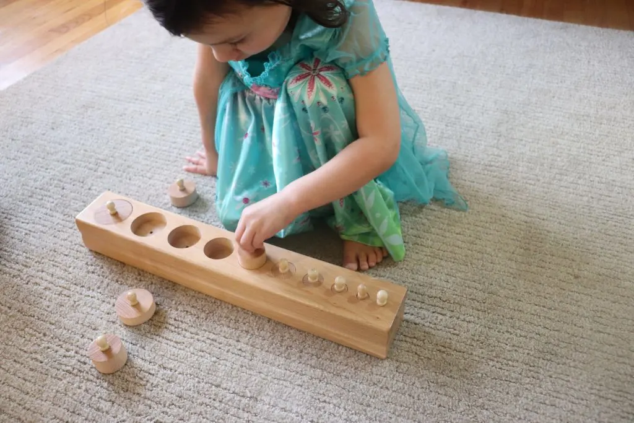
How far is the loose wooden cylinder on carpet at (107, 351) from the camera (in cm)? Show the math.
Endpoints: (99, 335), (117, 371)
True size ≈ 5.4 cm
Apparent size = √((117 - 99)² + (371 - 335)²) = 40 px
Focal length ≈ 510 px
Depth = focal length × true size / apparent size = 510 × 5.4 / 40 = 68.8 cm
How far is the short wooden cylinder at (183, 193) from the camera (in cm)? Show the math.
Endpoints: (168, 193), (198, 194)
True size ≈ 5.5 cm
Apparent size = √((198 - 168)² + (194 - 193)²) = 30 px
Depth = focal length × true size / apparent size = 510 × 5.5 / 30 = 93.5 cm
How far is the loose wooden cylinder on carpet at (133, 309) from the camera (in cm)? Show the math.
Endpoints: (115, 306), (156, 306)
True size ≈ 6.2 cm
Apparent size = 156 - 115 = 41 px
Depth = focal length × true size / apparent size = 510 × 6.2 / 41 = 77.1 cm
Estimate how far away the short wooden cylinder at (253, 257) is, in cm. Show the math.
Endpoints: (238, 258), (266, 258)
True size ≈ 4.2 cm
Apparent size = 266 - 238 = 28 px
Depth = focal length × true size / apparent size = 510 × 4.2 / 28 = 76.5 cm
